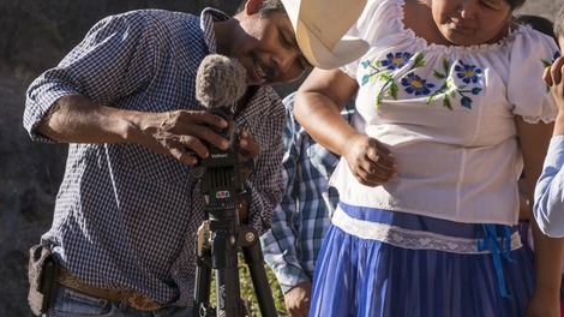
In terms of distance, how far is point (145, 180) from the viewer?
282 centimetres

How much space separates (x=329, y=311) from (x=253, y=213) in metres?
0.33

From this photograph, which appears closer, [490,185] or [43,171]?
[490,185]

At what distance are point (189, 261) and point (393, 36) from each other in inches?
30.9

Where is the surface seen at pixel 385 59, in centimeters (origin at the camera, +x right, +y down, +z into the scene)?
(26, -25, 317)

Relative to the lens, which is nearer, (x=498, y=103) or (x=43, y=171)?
(x=498, y=103)

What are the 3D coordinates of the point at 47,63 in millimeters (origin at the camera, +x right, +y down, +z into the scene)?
(-6392, -2611, 35856)

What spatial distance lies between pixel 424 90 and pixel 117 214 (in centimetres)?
81

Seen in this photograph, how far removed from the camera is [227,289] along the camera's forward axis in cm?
242

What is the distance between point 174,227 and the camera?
112 inches

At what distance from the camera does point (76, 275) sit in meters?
2.79

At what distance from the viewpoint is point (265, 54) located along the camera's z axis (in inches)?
110

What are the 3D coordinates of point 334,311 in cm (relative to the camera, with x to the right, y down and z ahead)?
(13, 37, 312)

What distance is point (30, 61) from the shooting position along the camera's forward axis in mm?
35709

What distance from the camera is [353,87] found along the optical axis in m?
3.39

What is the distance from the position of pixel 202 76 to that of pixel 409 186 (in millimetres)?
875

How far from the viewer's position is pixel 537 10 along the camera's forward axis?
3241 cm

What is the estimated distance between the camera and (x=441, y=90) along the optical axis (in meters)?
3.09

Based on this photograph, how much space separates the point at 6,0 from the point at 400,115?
113 ft

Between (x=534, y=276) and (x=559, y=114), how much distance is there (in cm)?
68
